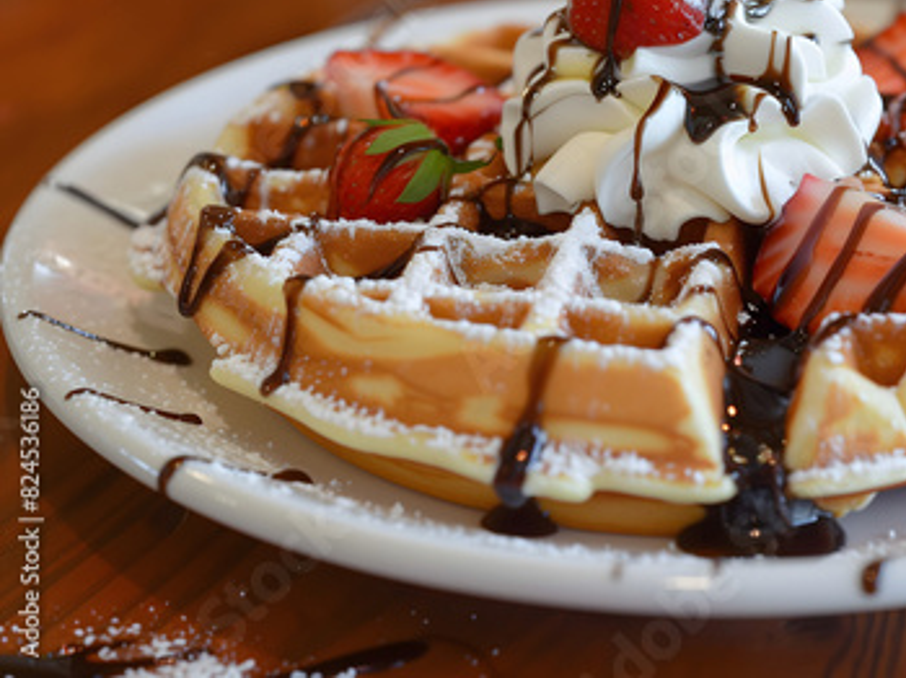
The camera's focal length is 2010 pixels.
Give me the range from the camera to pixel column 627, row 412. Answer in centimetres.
31.3 centimetres

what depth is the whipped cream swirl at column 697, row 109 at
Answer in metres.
0.360 metres

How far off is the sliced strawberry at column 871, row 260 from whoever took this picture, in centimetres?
33.8 centimetres

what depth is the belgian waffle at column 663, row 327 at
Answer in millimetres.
328 millimetres

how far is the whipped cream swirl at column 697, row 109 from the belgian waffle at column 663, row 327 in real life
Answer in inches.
2.0 inches

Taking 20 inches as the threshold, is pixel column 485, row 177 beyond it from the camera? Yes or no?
no

